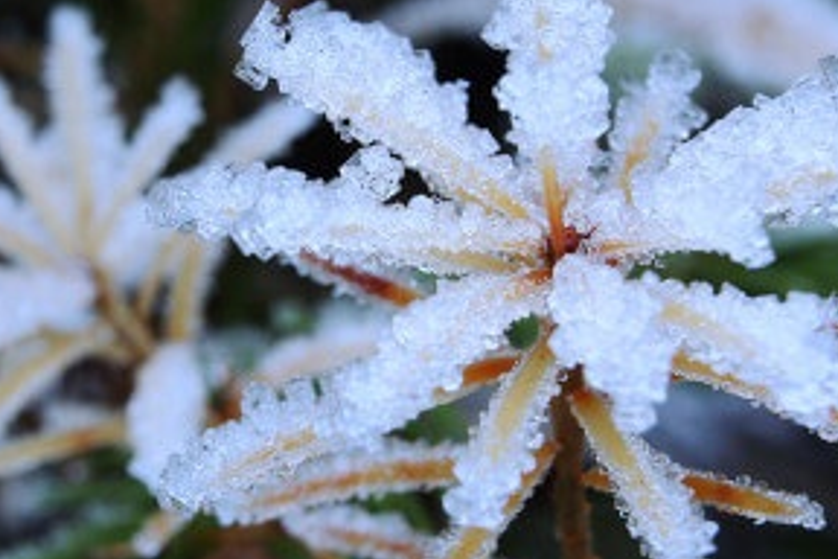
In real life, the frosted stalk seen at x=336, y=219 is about 2.1 centimetres long.
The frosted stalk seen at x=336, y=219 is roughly 0.4 centimetres across.
